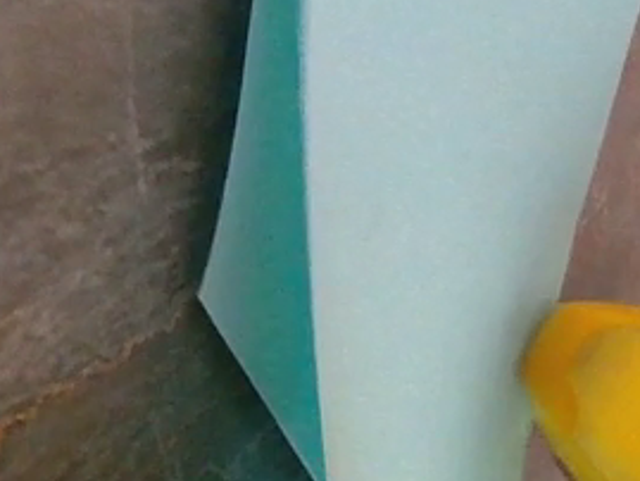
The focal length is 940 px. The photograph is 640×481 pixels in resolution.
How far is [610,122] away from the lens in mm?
170

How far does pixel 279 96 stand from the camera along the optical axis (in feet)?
0.280

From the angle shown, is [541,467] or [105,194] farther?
[541,467]

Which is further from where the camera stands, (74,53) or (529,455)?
(529,455)

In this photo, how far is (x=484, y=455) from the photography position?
150 millimetres

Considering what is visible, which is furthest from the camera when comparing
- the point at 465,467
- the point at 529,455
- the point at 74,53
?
the point at 529,455

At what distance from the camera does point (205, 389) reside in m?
0.093

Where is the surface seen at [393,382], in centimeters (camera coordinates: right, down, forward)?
(0.9, 1.8, 11.9)

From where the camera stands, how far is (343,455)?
113 millimetres

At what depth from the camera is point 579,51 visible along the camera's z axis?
0.143 m

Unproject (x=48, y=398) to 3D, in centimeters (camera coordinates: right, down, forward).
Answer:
(-2.2, 1.3, 7.6)

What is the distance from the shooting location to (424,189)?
0.113 m

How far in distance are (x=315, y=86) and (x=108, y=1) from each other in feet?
0.083

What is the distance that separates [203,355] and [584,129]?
0.285ft

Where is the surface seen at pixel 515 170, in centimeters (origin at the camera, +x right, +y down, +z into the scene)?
(2.8, -1.0, 13.3)

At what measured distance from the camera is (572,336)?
0.145 metres

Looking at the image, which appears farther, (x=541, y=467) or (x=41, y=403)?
(x=541, y=467)

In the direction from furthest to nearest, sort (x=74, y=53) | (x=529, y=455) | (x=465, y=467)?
(x=529, y=455), (x=465, y=467), (x=74, y=53)

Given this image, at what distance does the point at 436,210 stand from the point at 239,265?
0.036 meters

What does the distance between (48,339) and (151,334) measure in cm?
1.2

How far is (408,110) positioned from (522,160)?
1.38 inches

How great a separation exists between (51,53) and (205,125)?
1.8 cm

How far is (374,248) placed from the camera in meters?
0.107
